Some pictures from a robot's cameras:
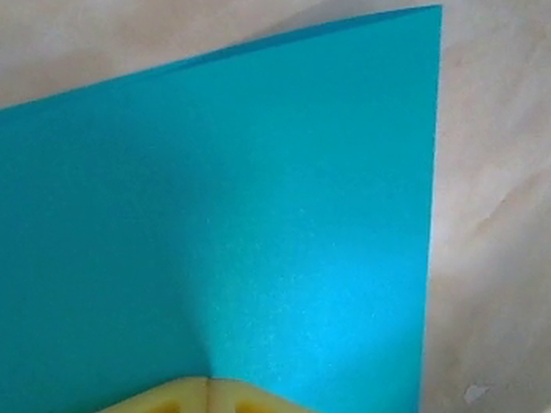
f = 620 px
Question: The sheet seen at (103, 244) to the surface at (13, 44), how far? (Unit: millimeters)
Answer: 25 millimeters.

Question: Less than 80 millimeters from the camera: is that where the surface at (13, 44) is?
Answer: Yes.

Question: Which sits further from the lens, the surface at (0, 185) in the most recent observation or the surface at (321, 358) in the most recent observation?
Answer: The surface at (321, 358) in the most recent observation.

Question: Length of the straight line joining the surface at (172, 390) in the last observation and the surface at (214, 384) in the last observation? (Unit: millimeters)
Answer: 6 millimeters.

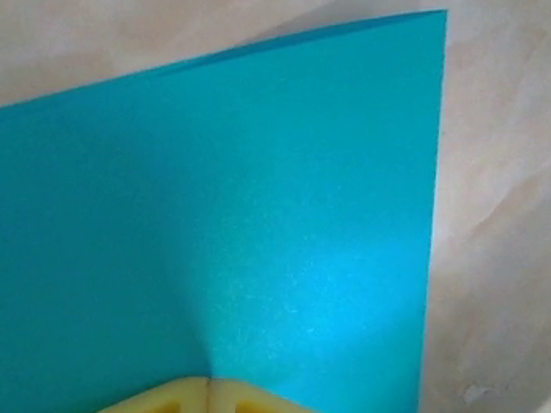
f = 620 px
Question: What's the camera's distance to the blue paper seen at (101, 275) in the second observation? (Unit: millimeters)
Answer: 73 millimeters.

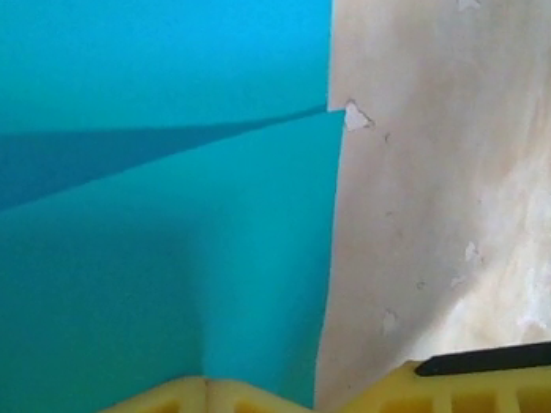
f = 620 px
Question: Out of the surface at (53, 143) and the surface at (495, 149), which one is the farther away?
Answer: The surface at (495, 149).

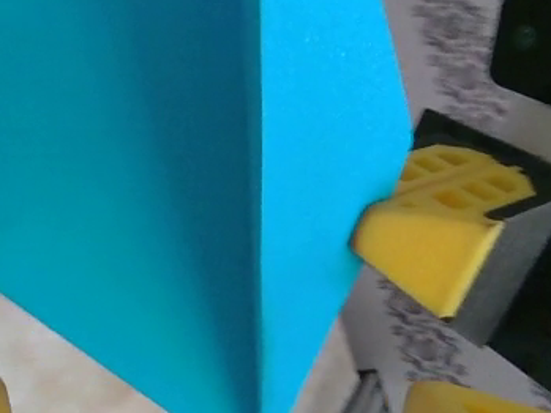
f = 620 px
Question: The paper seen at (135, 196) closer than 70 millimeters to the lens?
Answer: No.

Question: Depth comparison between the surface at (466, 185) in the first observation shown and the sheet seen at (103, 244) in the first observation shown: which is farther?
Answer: The surface at (466, 185) in the first observation shown.

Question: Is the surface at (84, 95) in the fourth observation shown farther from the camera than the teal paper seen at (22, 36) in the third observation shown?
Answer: Yes.

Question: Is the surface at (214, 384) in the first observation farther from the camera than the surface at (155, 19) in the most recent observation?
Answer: No.

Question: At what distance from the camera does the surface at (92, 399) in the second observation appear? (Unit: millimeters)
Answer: 79 millimeters.

